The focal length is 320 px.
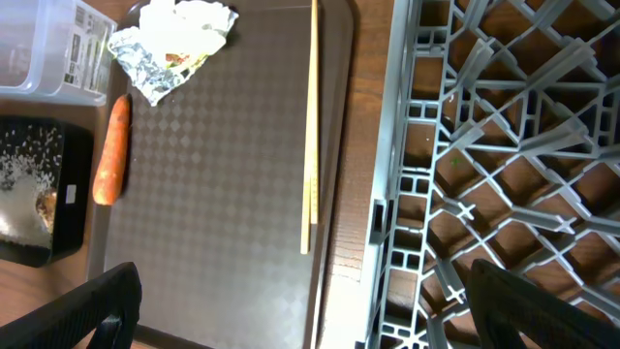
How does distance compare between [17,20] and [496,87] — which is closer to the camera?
[496,87]

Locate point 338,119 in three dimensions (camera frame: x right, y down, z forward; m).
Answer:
(0.031, -0.053, 0.312)

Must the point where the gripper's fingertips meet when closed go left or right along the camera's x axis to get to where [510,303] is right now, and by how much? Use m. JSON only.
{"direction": "right", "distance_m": 0.048}

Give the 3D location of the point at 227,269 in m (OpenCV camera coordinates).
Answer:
(-0.088, 0.106, 0.346)

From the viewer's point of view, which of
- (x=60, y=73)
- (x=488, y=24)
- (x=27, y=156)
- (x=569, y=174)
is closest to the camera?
(x=569, y=174)

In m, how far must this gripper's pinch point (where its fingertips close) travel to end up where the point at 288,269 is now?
0.239

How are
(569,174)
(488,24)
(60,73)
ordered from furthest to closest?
(60,73)
(488,24)
(569,174)

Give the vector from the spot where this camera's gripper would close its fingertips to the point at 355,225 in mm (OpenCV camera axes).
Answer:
(47, 17, 213)

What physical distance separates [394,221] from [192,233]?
226mm

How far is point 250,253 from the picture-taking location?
33.8cm

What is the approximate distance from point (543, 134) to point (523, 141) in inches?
0.55

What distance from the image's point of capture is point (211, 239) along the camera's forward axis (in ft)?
1.156

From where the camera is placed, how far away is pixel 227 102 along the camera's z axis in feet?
1.160

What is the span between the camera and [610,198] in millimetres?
246

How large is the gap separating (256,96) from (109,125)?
0.189m

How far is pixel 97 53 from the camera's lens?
376mm

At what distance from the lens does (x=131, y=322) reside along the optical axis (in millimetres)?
86

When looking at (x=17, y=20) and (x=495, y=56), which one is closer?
(x=495, y=56)

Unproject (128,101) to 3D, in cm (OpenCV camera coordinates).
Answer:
(-22.3, -8.9, 39.0)

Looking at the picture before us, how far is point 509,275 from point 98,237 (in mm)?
458

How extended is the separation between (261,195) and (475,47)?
23.3 centimetres

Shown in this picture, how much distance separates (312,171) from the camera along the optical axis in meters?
0.314

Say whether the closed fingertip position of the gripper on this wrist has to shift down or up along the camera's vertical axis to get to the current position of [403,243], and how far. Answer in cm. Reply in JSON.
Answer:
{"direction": "down", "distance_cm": 3.0}

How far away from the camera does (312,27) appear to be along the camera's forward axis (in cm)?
31.4

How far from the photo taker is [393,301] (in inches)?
11.53

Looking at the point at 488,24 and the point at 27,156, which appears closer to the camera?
the point at 488,24

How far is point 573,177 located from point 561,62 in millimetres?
91
